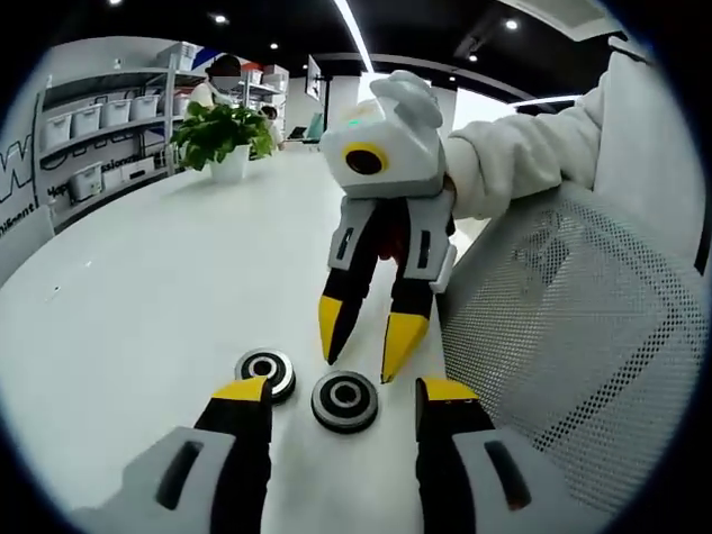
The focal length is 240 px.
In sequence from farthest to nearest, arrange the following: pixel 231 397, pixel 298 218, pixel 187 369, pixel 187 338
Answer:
pixel 298 218, pixel 187 338, pixel 187 369, pixel 231 397

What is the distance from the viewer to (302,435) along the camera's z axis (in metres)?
0.122

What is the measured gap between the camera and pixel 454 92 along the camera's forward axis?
407.9cm

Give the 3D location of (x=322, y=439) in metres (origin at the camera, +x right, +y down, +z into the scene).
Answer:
(-0.021, 0.109, 0.122)

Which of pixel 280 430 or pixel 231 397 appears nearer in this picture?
pixel 231 397

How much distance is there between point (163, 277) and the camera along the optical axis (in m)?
0.238

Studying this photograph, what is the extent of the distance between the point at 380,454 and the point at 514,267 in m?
0.203

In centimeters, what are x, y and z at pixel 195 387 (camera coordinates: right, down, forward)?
(-12.2, 9.1, 13.4)

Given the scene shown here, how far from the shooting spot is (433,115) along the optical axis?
11.9 cm

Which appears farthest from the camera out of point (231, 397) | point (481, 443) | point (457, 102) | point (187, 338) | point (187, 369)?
point (457, 102)

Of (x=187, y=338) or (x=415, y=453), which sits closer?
(x=415, y=453)

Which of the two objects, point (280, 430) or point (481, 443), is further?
point (280, 430)

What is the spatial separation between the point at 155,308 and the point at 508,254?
38.5cm

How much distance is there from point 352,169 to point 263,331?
15.3 centimetres

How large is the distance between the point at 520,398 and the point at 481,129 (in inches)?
9.70

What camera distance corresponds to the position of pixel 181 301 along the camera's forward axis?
0.683 feet

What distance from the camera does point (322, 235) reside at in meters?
0.374

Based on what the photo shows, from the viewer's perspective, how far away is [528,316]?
16.2cm

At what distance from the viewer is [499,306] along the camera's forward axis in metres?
0.197

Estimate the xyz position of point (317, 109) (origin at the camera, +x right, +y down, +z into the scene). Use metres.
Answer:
(-0.865, -3.635, 4.585)

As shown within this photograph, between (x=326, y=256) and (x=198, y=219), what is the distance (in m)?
0.305

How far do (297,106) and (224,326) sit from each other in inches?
235.48

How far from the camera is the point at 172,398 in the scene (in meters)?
0.119
